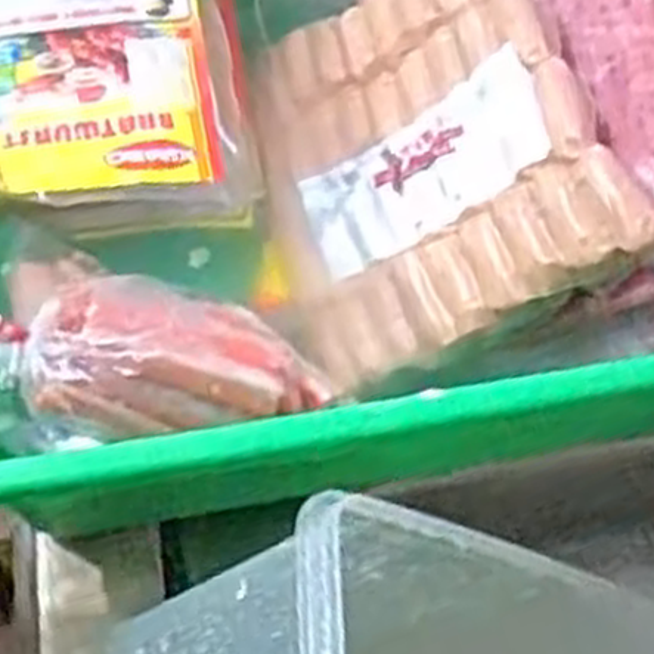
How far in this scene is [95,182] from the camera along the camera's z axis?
0.530 meters

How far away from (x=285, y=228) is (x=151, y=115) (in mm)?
81

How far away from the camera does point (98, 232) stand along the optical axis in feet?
1.754

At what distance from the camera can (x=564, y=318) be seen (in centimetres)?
51.0

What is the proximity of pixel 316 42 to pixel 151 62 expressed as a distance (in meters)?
0.087

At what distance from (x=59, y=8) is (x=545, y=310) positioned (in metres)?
0.273

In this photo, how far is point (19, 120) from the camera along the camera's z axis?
54.1 centimetres

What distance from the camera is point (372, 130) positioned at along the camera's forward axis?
56.3 centimetres

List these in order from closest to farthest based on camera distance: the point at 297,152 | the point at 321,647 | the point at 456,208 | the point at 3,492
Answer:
the point at 321,647 < the point at 3,492 < the point at 456,208 < the point at 297,152

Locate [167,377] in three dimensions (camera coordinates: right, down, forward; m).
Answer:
(-0.061, 0.019, 0.463)

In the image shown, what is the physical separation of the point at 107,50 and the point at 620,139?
0.243 meters

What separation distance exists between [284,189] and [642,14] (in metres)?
0.187

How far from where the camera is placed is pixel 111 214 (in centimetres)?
53.4

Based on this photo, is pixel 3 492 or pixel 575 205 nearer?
pixel 3 492

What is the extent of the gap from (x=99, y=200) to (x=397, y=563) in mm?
212

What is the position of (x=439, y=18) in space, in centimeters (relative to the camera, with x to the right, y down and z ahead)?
(5.3, -14.6, 55.6)

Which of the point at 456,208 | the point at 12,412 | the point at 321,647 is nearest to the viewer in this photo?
the point at 321,647

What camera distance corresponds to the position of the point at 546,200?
1.618ft

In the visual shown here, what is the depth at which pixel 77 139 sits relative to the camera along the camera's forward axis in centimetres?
54.0

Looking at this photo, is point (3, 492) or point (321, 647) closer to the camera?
point (321, 647)

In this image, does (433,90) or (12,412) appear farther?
(433,90)

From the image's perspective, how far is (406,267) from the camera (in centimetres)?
52.1

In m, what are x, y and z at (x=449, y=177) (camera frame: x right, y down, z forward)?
(0.055, -0.067, 0.530)
